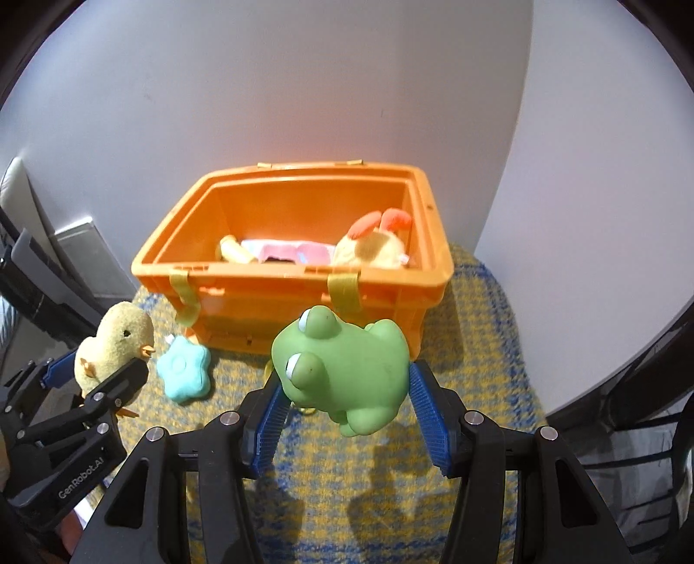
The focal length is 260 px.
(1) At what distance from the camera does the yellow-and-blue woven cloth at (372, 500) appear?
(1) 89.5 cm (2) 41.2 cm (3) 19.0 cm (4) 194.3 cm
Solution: 3
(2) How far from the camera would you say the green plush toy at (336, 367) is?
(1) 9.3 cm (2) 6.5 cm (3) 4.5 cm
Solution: 1
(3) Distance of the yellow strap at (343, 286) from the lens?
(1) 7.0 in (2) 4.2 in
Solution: 1
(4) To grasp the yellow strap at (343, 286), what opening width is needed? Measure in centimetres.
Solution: 2.0 cm
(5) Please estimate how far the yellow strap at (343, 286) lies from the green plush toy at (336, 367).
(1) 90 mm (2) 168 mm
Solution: 1
